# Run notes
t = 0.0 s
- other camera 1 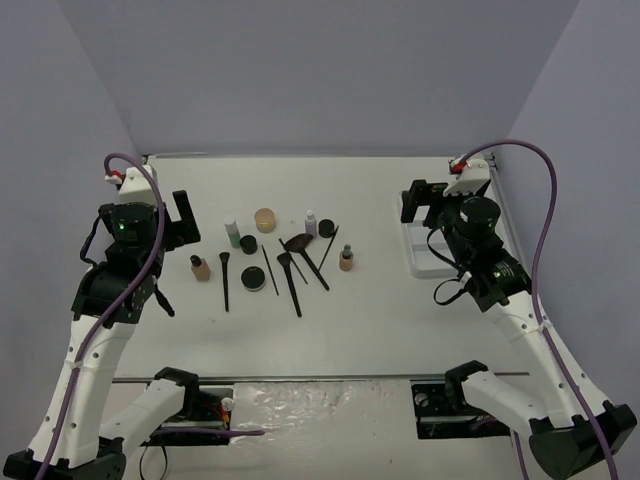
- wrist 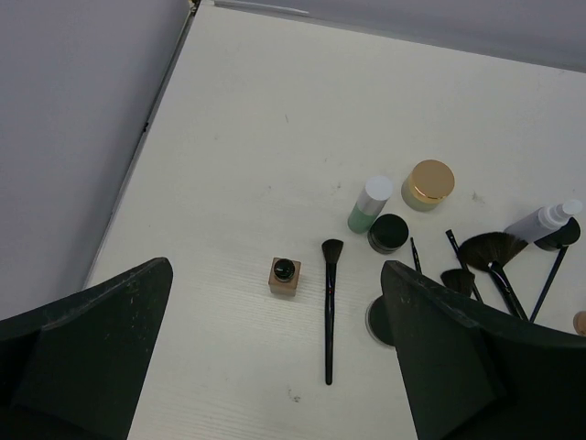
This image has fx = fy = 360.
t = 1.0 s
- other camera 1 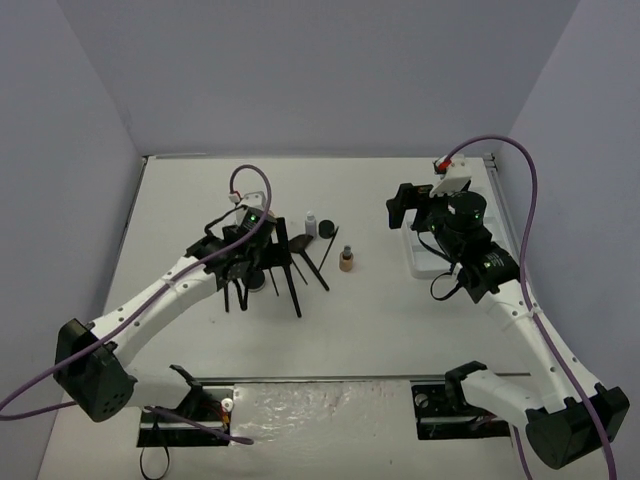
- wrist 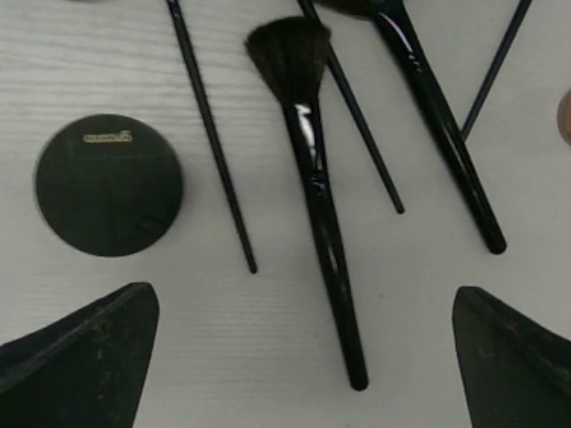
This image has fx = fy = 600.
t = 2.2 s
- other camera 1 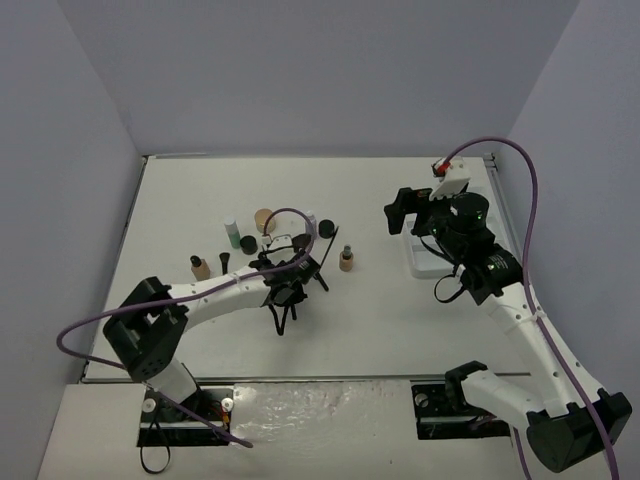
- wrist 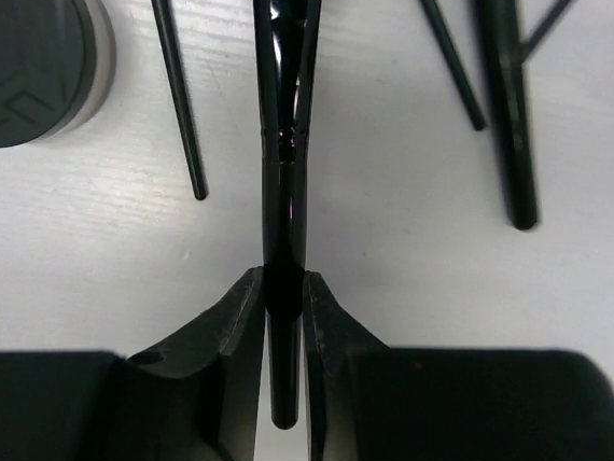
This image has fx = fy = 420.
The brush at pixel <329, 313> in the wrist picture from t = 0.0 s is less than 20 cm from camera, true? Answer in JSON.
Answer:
{"estimate": false}
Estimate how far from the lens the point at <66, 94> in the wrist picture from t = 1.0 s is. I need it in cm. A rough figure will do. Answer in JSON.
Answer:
{"estimate_cm": 28}
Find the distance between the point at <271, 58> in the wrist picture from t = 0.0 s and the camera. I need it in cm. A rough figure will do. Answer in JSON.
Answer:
{"estimate_cm": 57}
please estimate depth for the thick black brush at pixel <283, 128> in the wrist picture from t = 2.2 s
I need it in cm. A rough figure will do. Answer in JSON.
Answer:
{"estimate_cm": 12}
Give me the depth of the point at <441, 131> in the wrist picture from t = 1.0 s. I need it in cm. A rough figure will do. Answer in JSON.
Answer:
{"estimate_cm": 29}
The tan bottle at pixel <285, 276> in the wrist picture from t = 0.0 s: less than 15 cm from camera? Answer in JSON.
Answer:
{"estimate": false}
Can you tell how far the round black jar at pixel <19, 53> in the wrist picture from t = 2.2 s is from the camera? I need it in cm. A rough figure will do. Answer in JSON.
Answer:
{"estimate_cm": 11}
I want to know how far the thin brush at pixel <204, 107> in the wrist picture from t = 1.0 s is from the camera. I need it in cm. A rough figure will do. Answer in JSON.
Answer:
{"estimate_cm": 28}
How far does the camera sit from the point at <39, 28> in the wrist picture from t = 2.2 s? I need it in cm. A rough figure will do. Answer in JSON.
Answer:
{"estimate_cm": 11}
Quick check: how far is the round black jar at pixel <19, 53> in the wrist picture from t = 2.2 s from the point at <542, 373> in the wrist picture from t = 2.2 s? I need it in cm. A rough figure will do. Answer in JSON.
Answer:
{"estimate_cm": 14}
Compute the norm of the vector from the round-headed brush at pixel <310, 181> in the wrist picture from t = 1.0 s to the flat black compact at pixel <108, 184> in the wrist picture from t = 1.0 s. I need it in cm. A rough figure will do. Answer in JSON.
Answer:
{"estimate_cm": 9}
